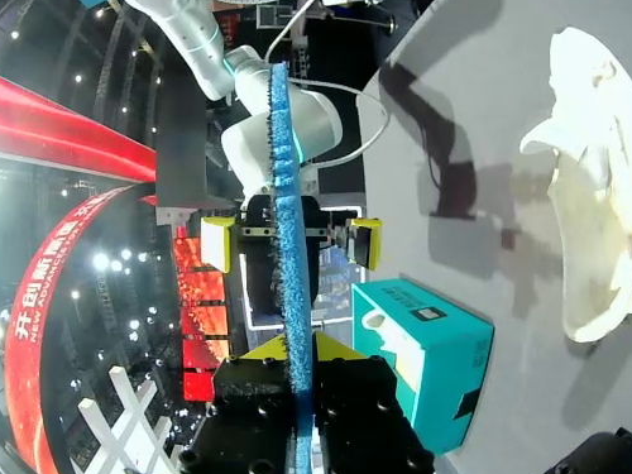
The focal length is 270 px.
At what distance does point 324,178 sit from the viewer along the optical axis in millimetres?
2387

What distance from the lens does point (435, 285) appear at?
1.737 feet

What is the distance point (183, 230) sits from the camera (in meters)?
5.473

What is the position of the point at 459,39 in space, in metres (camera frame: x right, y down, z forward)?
(0.249, -0.343, 0.320)

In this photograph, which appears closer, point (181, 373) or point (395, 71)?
point (395, 71)

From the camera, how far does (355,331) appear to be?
2.208ft

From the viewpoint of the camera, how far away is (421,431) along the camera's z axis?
335 millimetres

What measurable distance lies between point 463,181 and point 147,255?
19.710 ft

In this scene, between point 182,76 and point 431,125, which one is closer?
point 431,125

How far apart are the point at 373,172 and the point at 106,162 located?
450.2 cm

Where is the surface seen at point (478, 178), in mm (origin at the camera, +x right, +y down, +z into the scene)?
(263, -94, 370)

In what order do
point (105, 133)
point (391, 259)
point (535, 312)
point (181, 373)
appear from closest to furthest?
point (535, 312) < point (391, 259) < point (105, 133) < point (181, 373)

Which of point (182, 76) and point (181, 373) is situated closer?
point (182, 76)

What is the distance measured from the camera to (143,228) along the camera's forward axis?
4.839 meters

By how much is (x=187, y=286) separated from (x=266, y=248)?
19.967 ft

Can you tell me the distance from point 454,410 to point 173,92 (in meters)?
3.057

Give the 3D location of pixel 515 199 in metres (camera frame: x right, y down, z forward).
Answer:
(0.277, -0.052, 0.294)

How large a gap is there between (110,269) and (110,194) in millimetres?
1405

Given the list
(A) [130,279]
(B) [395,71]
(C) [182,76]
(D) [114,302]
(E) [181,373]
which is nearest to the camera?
(B) [395,71]

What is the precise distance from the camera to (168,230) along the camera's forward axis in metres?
5.548

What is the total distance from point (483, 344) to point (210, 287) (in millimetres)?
5942

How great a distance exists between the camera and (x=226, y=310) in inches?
223.69

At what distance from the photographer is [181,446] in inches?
183.10
